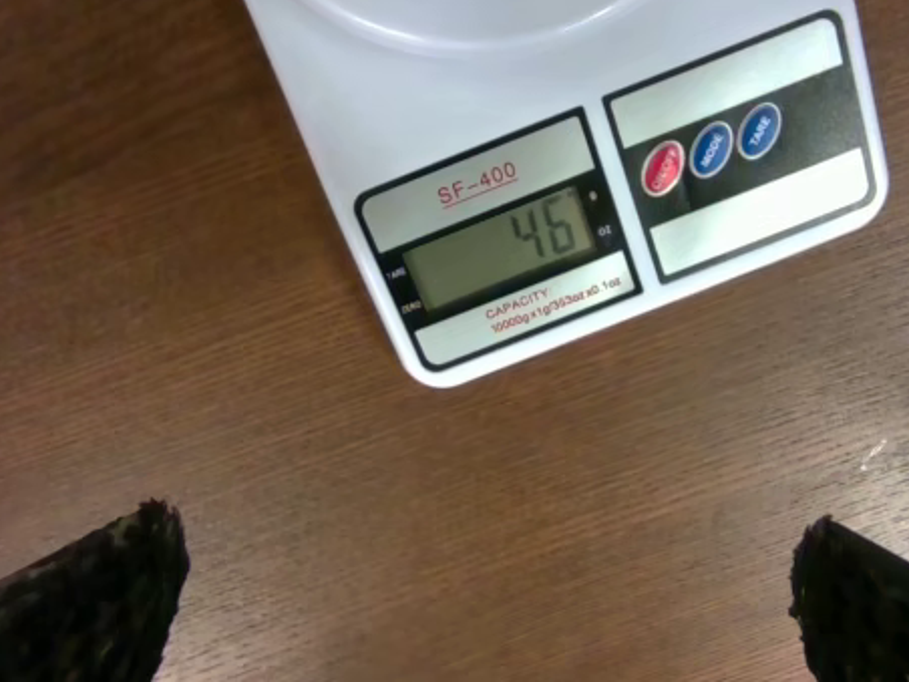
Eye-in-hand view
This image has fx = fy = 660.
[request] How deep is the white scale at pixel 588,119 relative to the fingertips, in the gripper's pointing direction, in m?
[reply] approx. 0.114 meters
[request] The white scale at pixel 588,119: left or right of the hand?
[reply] right
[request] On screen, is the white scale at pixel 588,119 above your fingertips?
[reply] yes
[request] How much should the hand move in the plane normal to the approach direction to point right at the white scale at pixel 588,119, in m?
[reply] right: 0.024 meters, up: 0.043 meters
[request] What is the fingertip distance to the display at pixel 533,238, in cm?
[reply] approx. 10.8 centimeters
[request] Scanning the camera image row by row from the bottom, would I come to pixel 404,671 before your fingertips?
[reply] yes
